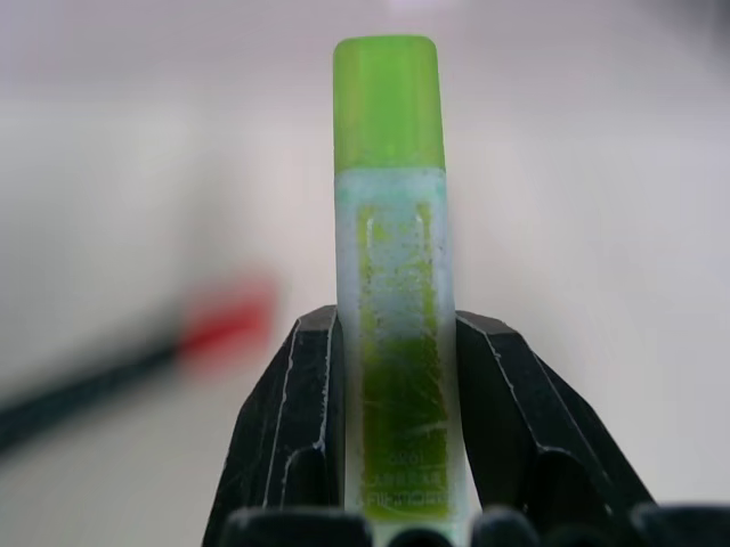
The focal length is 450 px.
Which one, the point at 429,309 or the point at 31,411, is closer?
the point at 429,309

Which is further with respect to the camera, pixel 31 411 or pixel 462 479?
pixel 31 411

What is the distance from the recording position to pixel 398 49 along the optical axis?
9.6 centimetres

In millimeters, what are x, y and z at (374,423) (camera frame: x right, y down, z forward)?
(3, 28, 83)

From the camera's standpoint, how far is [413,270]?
3.43 inches

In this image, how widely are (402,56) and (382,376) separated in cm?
6.7

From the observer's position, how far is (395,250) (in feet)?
0.288

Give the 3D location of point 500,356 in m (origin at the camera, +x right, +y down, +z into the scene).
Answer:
(0.022, 0.013, 0.071)

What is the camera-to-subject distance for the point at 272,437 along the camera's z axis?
0.060 m

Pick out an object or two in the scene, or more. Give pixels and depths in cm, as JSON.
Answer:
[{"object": "highlighter", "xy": [394, 275], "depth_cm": 8.7}]

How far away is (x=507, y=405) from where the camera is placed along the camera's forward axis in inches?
2.58

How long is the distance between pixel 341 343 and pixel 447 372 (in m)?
0.021

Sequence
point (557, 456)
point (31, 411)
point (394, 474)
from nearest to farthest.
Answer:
point (557, 456)
point (394, 474)
point (31, 411)

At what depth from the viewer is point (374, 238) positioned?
0.290ft

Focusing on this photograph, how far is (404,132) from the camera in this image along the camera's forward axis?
9.3 centimetres

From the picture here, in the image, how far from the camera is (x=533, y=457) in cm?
5.9
